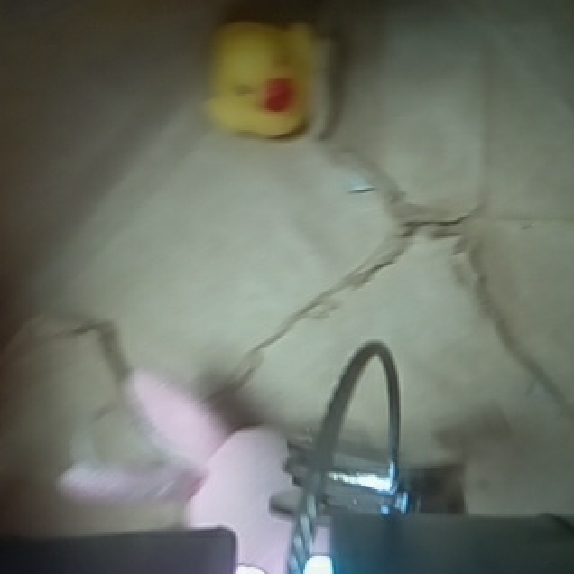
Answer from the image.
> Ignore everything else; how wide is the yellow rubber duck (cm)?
around 2.9 cm
